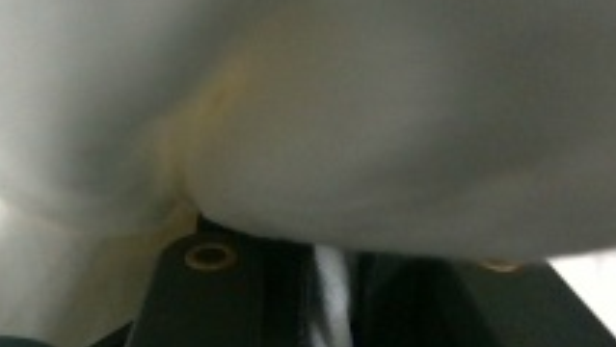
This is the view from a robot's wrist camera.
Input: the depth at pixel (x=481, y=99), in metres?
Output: About 0.099 metres
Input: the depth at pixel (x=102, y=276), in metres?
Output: About 0.116 metres
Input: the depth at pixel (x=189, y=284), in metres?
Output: About 0.067 metres
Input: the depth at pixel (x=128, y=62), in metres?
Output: About 0.110 metres
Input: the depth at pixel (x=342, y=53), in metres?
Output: About 0.099 metres
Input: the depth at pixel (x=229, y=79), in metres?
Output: About 0.106 metres
